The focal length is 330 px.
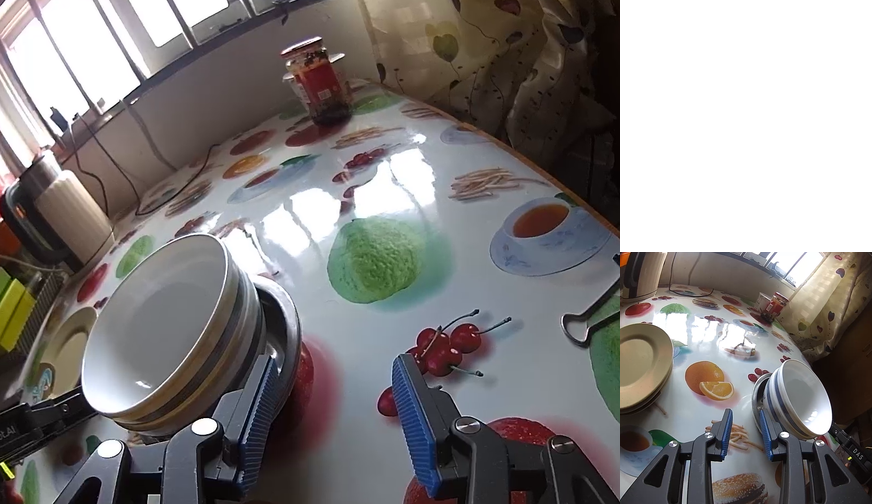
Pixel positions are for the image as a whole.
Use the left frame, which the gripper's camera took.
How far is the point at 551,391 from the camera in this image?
0.381ft

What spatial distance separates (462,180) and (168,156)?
2.181 ft

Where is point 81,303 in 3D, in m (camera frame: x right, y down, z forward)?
(-0.375, 0.075, 0.436)

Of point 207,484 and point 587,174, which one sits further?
point 587,174

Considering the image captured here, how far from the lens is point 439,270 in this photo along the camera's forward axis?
202 mm

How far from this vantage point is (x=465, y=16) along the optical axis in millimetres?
420

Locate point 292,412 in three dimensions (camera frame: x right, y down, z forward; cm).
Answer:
(-1.2, 9.3, 17.4)

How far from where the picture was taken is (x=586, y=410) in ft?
0.325

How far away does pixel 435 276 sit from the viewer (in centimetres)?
20.0

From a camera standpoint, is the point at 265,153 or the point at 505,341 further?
the point at 265,153

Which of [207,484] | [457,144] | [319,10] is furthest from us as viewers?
[319,10]

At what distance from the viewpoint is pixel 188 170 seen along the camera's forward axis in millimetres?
651

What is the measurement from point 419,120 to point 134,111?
61.7cm

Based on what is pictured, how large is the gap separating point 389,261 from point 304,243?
0.282 feet

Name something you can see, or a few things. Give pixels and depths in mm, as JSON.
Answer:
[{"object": "red-labelled jar", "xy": [322, 81], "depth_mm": 432}]

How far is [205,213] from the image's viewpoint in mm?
434

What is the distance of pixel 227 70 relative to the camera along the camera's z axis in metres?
0.614

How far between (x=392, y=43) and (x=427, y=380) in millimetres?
586
